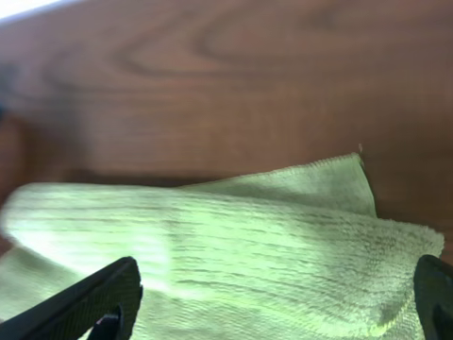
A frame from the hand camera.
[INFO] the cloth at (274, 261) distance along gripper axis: 70 millimetres
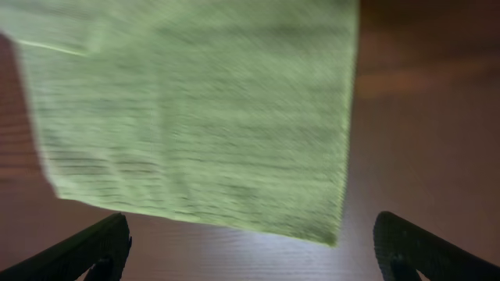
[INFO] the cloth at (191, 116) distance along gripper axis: 128 millimetres
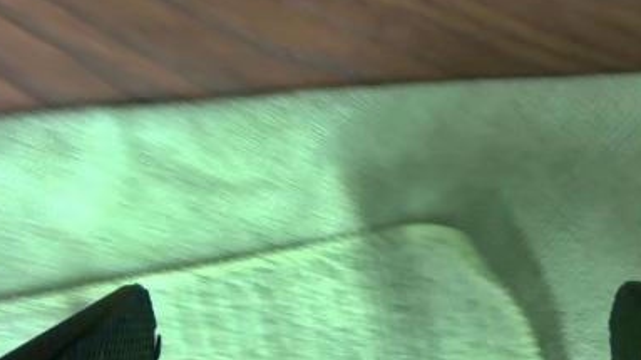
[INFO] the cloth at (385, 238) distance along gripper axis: 64 millimetres
